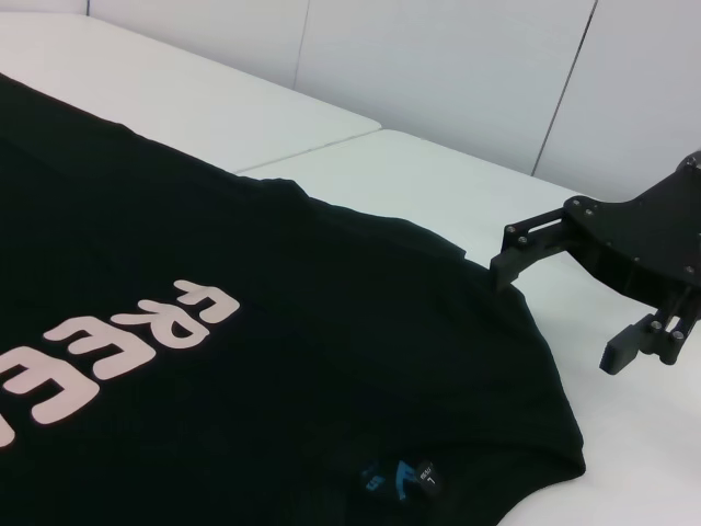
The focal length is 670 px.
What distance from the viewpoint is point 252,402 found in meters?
0.331

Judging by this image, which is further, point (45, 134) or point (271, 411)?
point (45, 134)

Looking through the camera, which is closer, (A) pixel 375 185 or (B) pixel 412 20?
(A) pixel 375 185

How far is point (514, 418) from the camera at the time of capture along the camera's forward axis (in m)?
0.364

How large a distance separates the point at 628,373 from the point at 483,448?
0.540 ft

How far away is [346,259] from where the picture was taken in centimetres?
49.3

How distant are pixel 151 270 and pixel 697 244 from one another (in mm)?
314

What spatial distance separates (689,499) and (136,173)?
1.460ft

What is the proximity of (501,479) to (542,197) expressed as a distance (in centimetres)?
51.2

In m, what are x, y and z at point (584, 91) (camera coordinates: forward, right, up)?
(0.826, 0.297, 0.216)

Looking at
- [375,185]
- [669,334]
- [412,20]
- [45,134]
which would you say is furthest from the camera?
[412,20]

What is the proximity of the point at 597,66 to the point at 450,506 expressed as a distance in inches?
26.54

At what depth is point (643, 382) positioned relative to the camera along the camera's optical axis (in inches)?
17.29

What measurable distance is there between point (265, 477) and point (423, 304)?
19.8 centimetres

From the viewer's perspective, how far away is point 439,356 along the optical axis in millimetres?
401

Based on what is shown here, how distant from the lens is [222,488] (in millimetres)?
278

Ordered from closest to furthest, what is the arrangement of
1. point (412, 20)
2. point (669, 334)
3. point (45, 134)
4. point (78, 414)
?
point (78, 414)
point (669, 334)
point (45, 134)
point (412, 20)

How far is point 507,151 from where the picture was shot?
885mm

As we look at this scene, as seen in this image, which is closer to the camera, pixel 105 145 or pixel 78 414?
pixel 78 414

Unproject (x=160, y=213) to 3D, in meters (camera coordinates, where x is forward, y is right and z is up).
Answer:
(0.496, -0.135, 0.040)

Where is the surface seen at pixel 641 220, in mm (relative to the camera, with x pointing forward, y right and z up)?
(368, 163, 25)

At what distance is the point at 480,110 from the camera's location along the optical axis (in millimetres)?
885

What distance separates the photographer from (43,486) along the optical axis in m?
0.261
